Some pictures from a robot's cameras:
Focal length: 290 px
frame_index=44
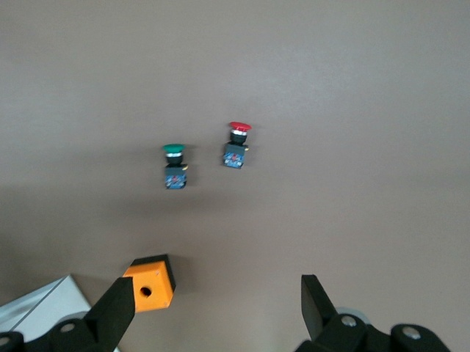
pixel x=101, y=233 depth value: 22.3 inches.
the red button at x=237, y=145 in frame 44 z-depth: 20.1 inches.
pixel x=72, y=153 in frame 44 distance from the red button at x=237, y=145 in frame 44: 12.1 inches.
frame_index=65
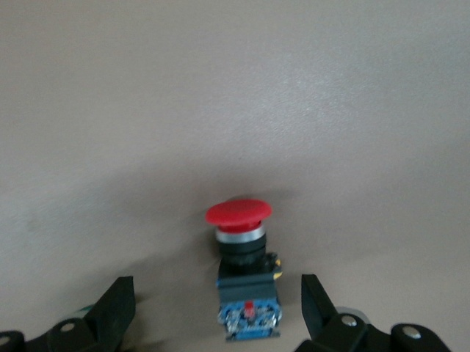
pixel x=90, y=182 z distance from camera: 7.4 inches.
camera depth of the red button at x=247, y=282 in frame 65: 6.6 inches.
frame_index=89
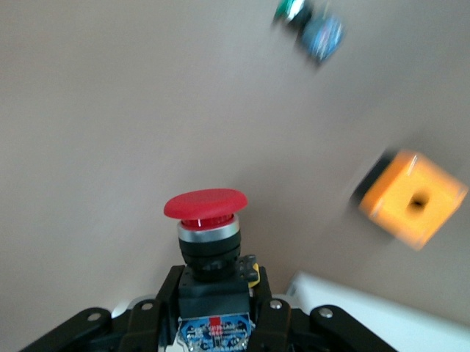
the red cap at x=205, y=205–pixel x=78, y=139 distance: 12.4 inches.
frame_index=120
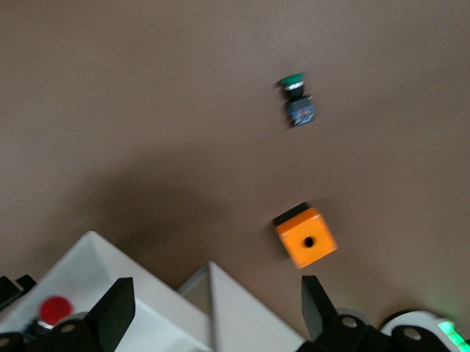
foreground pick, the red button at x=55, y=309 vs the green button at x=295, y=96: The red button.
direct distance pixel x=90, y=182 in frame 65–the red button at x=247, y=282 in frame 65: 4.7 inches.
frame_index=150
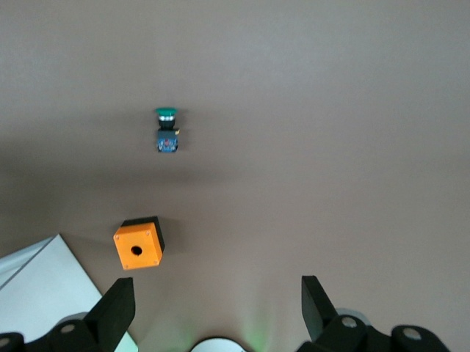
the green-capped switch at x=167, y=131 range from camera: 20.2 inches.
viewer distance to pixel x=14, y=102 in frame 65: 7.2 inches.
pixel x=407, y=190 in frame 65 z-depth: 7.3 inches.
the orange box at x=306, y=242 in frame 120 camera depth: 19.4 inches.
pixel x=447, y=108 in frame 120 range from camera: 20.0 inches.
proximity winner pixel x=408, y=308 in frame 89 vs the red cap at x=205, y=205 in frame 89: The red cap at x=205, y=205 in frame 89.
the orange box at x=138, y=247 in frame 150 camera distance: 22.1 inches.
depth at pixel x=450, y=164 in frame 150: 22.8 inches.
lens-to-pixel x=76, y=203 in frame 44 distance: 21.8 inches.
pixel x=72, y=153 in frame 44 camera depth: 20.9 inches.
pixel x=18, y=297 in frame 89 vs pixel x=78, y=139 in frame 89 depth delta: 2.3 inches.
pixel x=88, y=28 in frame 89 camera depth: 13.4 inches.
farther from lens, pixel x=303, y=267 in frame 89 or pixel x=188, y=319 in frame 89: Pixel x=303, y=267 in frame 89.
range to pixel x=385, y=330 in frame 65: 7.7 inches.
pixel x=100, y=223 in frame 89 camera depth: 15.6 inches.
